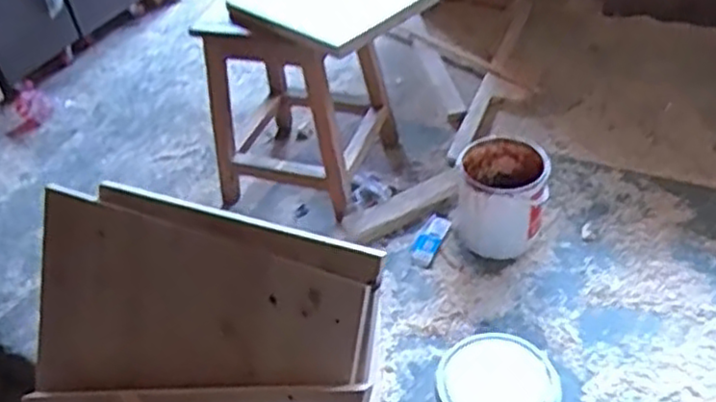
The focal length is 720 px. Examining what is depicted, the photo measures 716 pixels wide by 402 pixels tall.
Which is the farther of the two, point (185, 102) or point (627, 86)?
point (185, 102)

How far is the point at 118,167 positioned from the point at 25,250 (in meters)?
0.39

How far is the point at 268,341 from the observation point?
121.6 centimetres

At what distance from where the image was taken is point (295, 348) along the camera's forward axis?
3.858 ft

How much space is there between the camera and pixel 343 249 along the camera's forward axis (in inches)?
45.63

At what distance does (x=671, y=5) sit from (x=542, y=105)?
60.6cm

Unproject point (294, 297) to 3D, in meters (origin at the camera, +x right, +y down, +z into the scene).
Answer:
(-0.102, 0.154, 1.152)

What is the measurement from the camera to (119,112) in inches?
89.93

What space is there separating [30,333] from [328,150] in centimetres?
78.6

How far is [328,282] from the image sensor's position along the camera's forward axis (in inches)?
43.75

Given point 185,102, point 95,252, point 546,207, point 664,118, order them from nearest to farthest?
point 95,252 → point 546,207 → point 664,118 → point 185,102

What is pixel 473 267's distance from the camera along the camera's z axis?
153.4cm

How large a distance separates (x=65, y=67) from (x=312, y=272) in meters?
1.95

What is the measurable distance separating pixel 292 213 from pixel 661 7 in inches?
50.70

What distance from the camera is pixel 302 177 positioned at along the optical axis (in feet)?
5.70

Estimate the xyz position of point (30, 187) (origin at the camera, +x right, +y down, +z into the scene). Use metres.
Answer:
(-0.996, -0.042, 2.201)

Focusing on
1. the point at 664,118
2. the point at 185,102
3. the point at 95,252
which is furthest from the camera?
the point at 185,102

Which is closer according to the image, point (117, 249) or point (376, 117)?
point (117, 249)

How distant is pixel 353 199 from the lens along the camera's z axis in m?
1.64

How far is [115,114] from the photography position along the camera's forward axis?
2284mm

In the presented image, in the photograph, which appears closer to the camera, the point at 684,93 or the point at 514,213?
the point at 514,213

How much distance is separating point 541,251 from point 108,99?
1.45 meters

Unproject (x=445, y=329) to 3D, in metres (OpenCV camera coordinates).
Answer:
(0.172, 0.254, 1.431)
